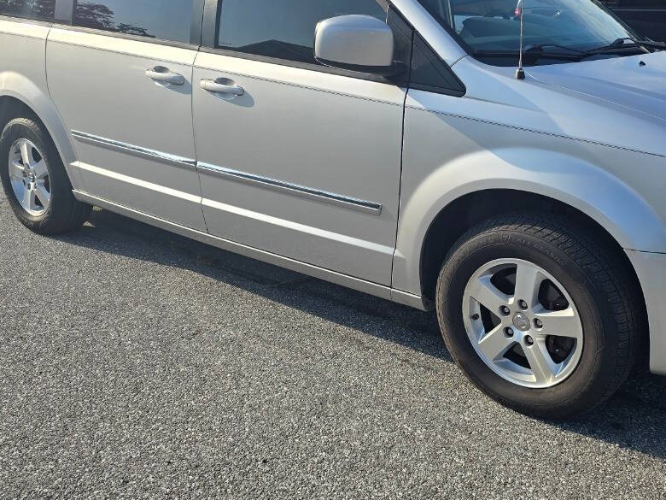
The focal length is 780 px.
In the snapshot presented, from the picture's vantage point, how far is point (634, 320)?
2.63m

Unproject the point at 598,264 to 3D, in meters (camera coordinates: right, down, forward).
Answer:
(0.90, 0.05, 2.61)

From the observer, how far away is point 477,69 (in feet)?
9.51

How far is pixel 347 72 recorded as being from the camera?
3192 millimetres

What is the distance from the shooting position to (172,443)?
290 centimetres

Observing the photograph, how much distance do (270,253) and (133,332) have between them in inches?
29.0

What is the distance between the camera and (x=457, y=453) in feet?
9.07

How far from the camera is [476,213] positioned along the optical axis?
3.03 m

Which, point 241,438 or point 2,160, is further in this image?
point 2,160

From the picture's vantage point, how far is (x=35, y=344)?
146 inches

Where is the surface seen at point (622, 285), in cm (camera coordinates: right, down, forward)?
(98, 12, 261)

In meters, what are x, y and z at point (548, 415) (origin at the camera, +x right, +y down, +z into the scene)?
(0.80, 0.61, 2.89)

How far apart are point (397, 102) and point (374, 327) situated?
46.9 inches

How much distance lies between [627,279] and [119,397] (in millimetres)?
1998

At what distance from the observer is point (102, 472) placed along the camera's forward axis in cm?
275

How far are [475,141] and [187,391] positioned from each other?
4.98 feet

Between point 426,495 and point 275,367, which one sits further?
point 275,367

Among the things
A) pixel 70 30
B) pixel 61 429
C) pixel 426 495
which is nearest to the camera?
pixel 426 495

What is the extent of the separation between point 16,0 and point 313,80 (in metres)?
2.60

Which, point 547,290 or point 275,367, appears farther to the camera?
point 275,367

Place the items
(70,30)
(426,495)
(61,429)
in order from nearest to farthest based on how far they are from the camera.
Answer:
(426,495) → (61,429) → (70,30)

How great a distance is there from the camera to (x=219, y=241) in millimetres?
3986

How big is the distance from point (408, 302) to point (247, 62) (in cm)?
131
